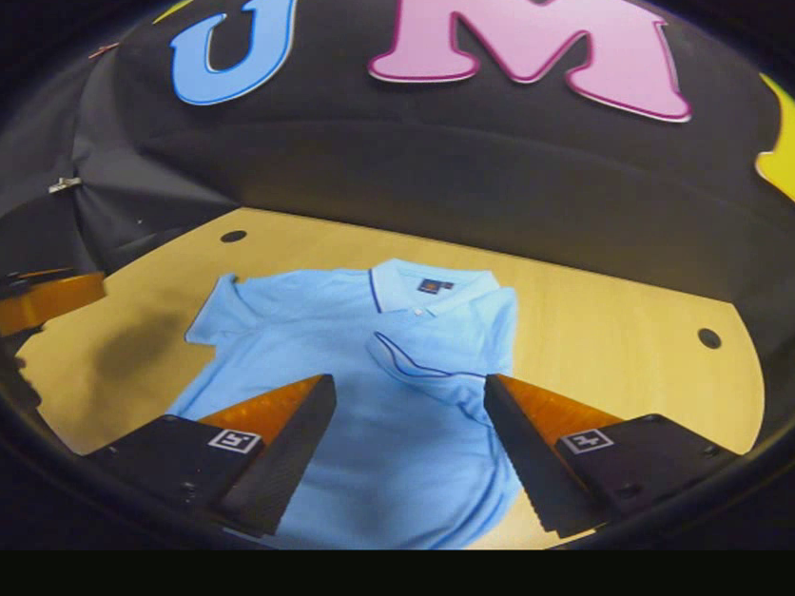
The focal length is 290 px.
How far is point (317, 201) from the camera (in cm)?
52.0
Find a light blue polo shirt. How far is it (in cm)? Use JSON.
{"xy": [401, 326], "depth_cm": 33.2}
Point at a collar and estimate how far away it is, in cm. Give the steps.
Location: (477, 283)
Endpoints: (371, 284), (492, 291)
Size in pixels = sqrt((492 - 371)^2 + (291 - 284)^2) = 121 px
Real size: about 16.7 cm
Distance = focal length * real size / size in pixels = 290 * 16.7 / 121 = 40.0 cm
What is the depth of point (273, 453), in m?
0.065
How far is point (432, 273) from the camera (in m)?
0.420
